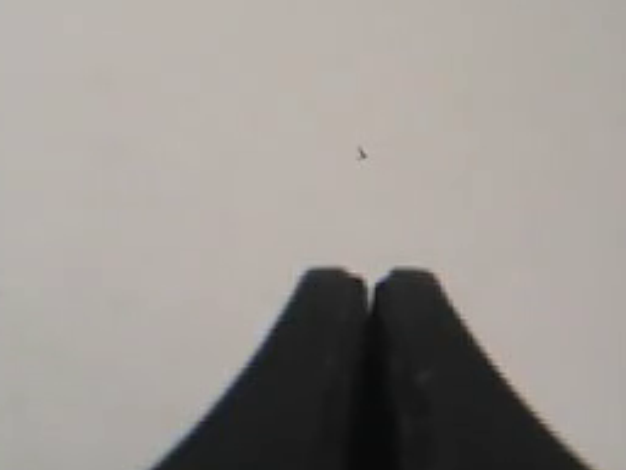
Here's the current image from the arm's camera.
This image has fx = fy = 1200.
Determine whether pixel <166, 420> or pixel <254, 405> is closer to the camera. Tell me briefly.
Out of pixel <166, 420> and pixel <254, 405>, closest to the camera is pixel <254, 405>.
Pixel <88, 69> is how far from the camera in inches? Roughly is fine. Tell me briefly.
The estimated depth of pixel <88, 69> from the camera is 18 inches.
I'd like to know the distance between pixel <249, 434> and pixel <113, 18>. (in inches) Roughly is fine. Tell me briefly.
The distance of pixel <249, 434> from pixel <113, 18> is about 16 inches.
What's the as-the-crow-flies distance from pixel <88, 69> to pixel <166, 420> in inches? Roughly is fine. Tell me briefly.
In the real scene, pixel <88, 69> and pixel <166, 420> are separated by 7 inches, point to point.
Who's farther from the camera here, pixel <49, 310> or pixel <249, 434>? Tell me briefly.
Comparing pixel <49, 310> with pixel <249, 434>, the object at greater depth is pixel <49, 310>.
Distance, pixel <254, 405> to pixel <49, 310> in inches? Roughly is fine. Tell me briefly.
Measured point to point, pixel <254, 405> and pixel <49, 310> are 11 inches apart.
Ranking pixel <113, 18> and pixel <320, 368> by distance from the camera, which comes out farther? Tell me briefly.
Ranking pixel <113, 18> and pixel <320, 368> by depth, the farther comes out as pixel <113, 18>.
